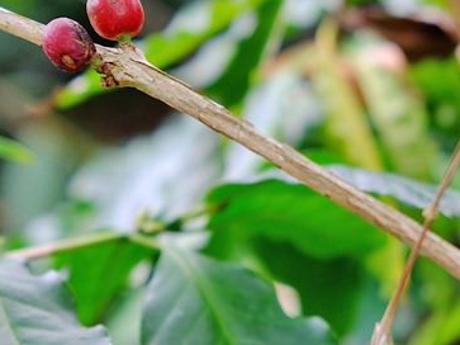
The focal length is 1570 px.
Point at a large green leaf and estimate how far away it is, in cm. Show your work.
Pixel: (203, 31)
Opposite edges: (56, 104), (281, 0)
Apparent size = √((281 − 56)² + (104 − 0)²) = 248 px
Physical size ≈ 9.9 cm
Depth = focal length × physical size ÷ apparent size = 1570 × 9.9 ÷ 248 = 62.7 cm
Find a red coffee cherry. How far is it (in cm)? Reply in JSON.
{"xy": [115, 10], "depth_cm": 37.2}
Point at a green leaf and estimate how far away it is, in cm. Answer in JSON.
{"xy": [330, 223], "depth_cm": 48.4}
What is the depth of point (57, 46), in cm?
36.5
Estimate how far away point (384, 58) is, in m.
0.660
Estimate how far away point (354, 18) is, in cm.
65.3
